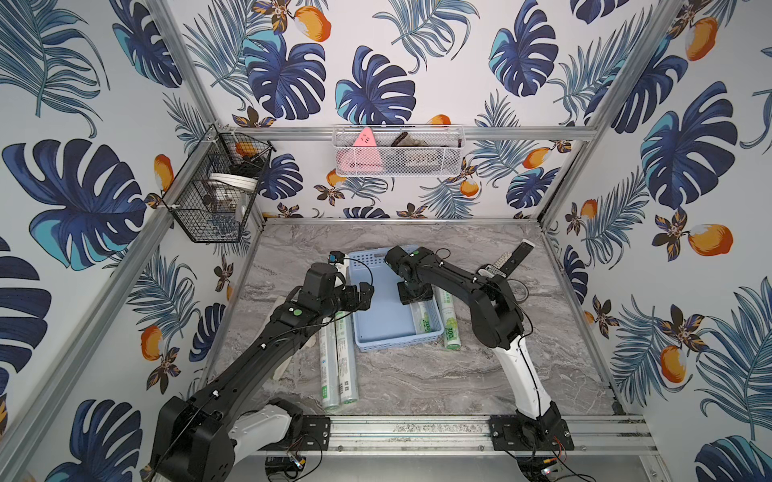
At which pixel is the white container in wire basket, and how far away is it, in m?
(239, 195), 0.819 m
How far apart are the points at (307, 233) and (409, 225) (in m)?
0.412
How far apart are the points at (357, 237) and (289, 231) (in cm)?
27.6
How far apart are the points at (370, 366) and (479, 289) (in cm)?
43.9
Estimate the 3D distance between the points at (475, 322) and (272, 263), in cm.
78.7
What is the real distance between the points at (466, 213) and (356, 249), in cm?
49.5
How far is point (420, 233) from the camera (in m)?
1.205
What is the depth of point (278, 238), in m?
1.182
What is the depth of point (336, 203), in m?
1.238
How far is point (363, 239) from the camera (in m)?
1.185
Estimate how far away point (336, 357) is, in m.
0.857
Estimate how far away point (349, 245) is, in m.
1.161
